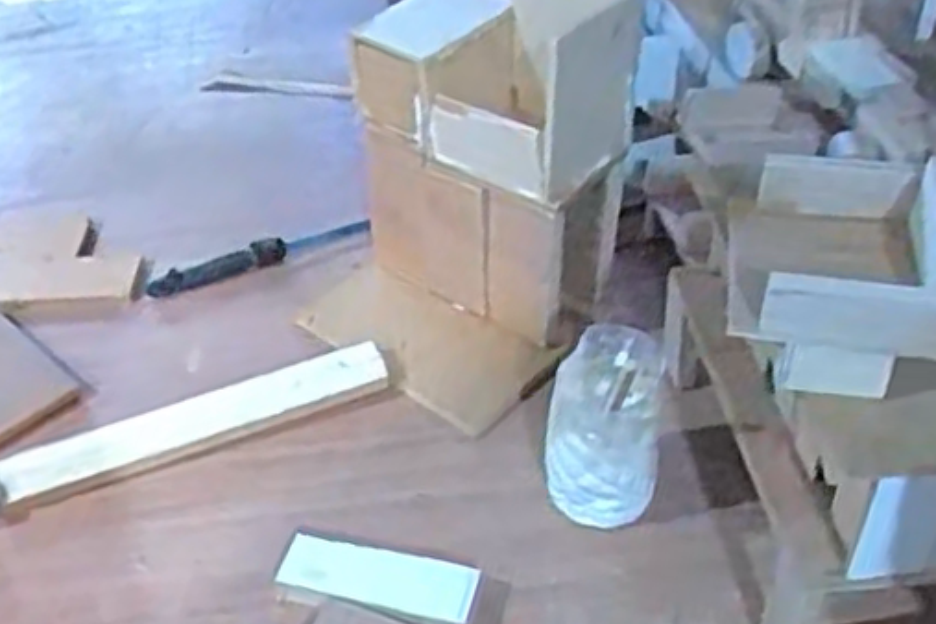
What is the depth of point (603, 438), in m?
0.61
